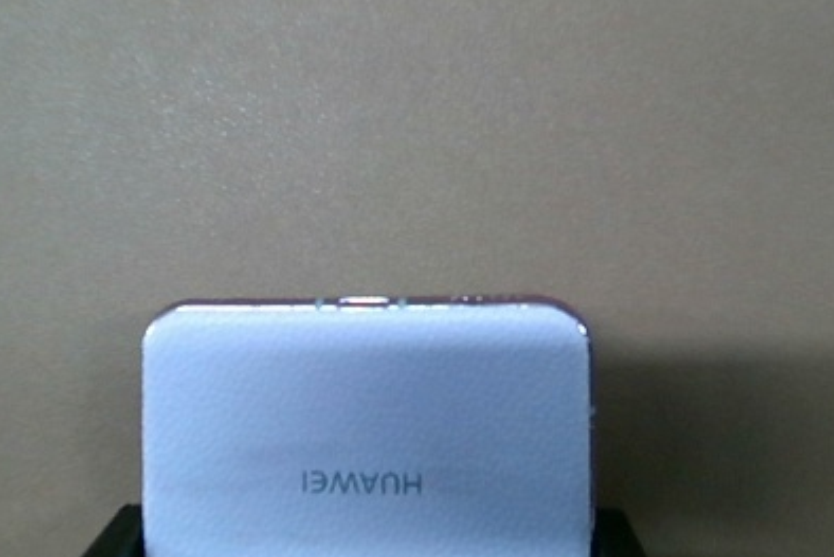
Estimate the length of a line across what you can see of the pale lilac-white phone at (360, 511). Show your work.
Physical size: about 7.1 cm
Edges: (144, 511), (591, 511)
Size in pixels = 591 - 144 = 447 px
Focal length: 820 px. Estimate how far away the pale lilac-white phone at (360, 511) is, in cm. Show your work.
Distance from the camera = focal length * physical size / size in pixels = 820 * 7.1 / 447 = 13.0 cm
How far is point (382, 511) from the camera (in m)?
0.129
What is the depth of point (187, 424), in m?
0.131
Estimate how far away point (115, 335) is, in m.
0.161
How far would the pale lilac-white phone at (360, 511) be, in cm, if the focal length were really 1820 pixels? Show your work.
Distance from the camera = focal length * physical size / size in pixels = 1820 * 7.1 / 447 = 28.9 cm
